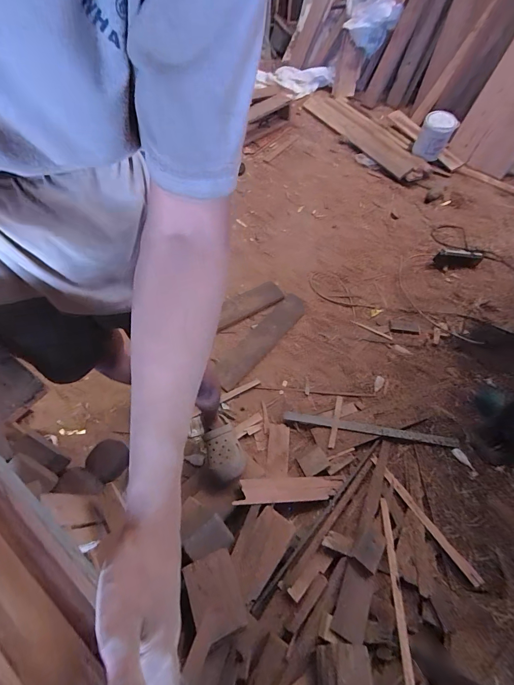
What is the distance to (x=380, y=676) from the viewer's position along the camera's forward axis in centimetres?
80.1

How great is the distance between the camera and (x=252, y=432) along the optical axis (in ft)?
4.04

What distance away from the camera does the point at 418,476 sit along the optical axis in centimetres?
116.6

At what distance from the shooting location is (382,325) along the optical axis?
4.958ft

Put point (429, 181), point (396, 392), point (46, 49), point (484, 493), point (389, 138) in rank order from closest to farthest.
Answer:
point (46, 49), point (484, 493), point (396, 392), point (429, 181), point (389, 138)

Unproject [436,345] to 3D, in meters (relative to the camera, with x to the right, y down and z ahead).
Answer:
(0.806, 0.015, 1.465)

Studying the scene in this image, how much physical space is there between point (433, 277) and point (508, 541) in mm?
1155

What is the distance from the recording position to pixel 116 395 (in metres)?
1.28

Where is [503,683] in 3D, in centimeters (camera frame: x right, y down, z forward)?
(58.1, 80.5, 76.6)

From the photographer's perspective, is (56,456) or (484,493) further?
(484,493)

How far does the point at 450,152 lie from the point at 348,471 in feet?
7.63

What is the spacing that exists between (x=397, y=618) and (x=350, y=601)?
14.2cm

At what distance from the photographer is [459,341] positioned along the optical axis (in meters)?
1.48

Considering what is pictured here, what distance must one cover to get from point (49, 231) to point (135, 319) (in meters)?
0.23

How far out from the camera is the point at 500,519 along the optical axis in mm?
1061

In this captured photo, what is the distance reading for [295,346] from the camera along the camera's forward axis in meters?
1.43

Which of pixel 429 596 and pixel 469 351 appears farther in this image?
pixel 469 351

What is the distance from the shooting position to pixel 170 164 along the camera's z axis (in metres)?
0.21

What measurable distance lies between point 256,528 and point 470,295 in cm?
149.5

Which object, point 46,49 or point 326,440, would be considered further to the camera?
point 326,440

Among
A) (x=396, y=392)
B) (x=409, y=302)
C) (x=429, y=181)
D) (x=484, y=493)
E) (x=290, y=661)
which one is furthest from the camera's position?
(x=429, y=181)

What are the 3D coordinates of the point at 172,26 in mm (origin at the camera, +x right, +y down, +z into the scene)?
(-45, -171, 175)

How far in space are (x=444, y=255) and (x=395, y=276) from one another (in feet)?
1.00
